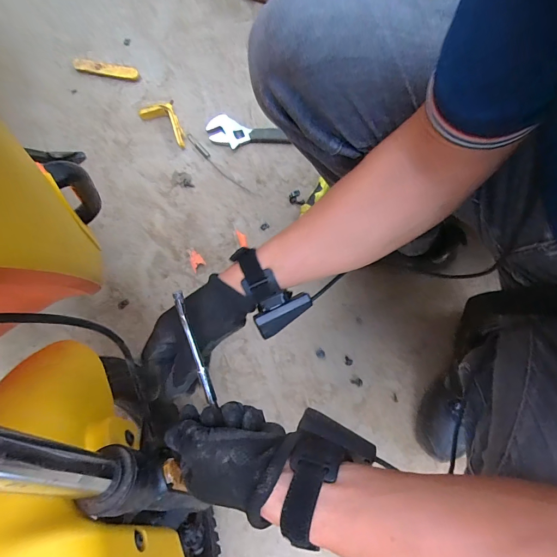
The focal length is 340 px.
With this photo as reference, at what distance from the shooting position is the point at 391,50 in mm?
281

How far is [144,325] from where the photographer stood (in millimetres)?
643

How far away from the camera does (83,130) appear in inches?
29.35

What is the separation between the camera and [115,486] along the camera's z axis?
231 millimetres

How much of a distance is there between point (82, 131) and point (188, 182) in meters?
0.27

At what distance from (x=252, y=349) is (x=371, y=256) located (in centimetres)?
34.7

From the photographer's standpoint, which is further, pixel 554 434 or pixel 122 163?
pixel 122 163

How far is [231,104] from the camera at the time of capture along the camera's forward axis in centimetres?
76.5

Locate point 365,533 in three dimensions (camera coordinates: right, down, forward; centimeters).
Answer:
(5.4, 16.0, 21.3)

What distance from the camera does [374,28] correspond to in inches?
10.75

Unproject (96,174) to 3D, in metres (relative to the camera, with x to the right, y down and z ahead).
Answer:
(-0.388, -0.222, 0.725)

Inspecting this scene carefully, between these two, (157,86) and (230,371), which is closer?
(230,371)

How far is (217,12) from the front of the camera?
32.10 inches

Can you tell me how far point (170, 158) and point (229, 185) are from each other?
14.3cm

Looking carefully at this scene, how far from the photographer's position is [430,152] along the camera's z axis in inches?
11.40

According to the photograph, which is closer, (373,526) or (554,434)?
(373,526)

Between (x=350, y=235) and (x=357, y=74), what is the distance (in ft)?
0.45

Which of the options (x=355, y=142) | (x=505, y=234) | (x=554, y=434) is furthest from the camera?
(x=505, y=234)

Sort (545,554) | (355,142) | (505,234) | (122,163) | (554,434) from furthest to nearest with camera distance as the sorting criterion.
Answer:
(122,163), (505,234), (355,142), (554,434), (545,554)

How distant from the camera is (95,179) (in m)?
0.72

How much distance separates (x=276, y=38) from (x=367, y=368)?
52.9 centimetres

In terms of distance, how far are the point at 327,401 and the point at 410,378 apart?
15.9 centimetres

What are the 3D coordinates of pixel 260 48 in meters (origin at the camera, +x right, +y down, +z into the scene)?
(-0.016, -0.202, 0.298)
